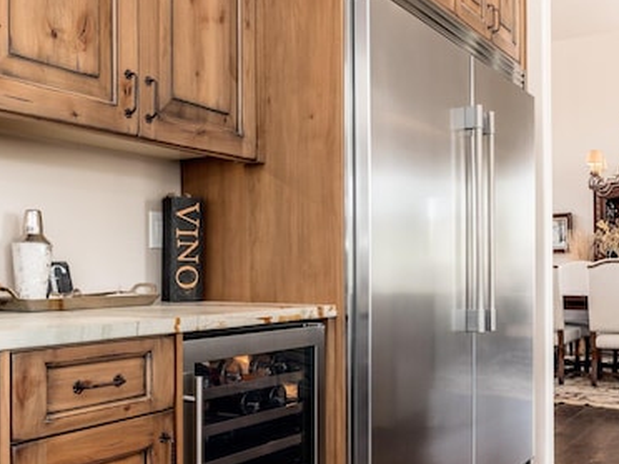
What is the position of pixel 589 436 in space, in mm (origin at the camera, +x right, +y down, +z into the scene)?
(1641, 1198, 4158)

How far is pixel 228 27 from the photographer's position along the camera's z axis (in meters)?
2.23

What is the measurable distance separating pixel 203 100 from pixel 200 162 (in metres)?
0.35

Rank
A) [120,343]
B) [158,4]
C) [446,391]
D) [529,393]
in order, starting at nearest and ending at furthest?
[120,343] → [158,4] → [446,391] → [529,393]

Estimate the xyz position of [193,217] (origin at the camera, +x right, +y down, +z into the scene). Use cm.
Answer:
(-37, -5, 237)

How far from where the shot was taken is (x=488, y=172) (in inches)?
114

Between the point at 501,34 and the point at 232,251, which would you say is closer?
the point at 232,251

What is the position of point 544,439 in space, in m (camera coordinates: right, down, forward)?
(1.16, 1.02, 3.49)

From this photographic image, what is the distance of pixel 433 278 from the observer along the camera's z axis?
2.46 metres

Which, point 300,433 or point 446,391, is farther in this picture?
point 446,391

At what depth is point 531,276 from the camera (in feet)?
11.1

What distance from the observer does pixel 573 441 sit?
4051 mm

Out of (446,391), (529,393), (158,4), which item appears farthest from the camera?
(529,393)

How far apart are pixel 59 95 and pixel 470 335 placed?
65.8 inches

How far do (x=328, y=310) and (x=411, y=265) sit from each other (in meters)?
0.38

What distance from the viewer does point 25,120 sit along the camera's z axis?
5.76 ft

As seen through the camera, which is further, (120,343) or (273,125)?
(273,125)

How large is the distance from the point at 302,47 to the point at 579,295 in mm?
4745

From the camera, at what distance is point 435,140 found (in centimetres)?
250

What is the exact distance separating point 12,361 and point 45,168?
3.05ft

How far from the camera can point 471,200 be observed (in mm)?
2737

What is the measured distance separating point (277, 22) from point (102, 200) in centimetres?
77

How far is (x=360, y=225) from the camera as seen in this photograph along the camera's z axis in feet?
7.01
